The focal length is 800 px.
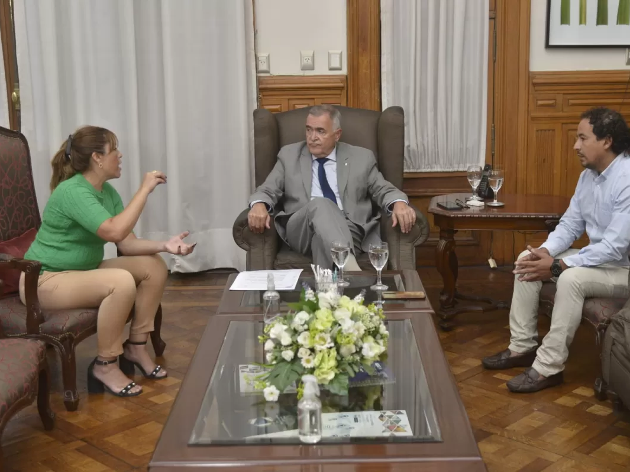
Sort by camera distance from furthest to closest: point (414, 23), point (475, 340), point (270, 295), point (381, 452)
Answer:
point (414, 23) → point (475, 340) → point (270, 295) → point (381, 452)

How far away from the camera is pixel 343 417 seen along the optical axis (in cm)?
189

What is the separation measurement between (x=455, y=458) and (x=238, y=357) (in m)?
0.82

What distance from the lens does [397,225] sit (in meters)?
3.52

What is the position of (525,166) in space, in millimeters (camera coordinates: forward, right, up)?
(4621, 1217, 400)

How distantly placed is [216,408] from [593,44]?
3.42 metres

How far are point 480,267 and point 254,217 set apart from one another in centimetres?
179

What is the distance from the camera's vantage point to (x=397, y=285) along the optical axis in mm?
2899

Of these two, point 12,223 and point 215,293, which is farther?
point 215,293

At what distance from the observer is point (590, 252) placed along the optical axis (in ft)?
9.80

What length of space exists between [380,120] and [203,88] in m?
1.14

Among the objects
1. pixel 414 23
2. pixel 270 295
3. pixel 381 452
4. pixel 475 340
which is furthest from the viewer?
pixel 414 23

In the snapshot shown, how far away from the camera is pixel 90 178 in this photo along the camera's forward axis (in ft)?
10.3

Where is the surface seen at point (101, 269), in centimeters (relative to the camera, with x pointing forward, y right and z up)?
(310, -82, -13)

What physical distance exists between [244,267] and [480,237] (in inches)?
55.6

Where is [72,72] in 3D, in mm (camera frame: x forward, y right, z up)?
(4533, -1367, 923)

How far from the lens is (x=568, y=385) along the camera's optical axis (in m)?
3.08

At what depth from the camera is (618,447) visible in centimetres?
257

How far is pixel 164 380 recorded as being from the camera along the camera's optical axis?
3.24 metres

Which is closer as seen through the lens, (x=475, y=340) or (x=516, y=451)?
(x=516, y=451)

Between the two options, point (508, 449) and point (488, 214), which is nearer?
point (508, 449)

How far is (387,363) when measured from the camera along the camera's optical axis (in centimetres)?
221

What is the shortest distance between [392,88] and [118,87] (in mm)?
1548
